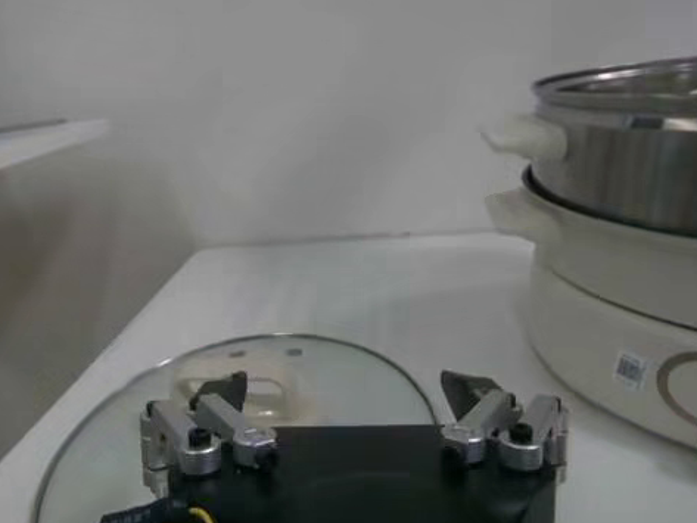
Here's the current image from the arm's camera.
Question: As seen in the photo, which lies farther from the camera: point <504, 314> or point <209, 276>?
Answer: point <209, 276>

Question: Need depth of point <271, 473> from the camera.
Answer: 15.4 centimetres

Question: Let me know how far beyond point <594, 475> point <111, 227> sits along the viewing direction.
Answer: 43.3 centimetres

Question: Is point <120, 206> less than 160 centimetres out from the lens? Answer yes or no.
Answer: yes

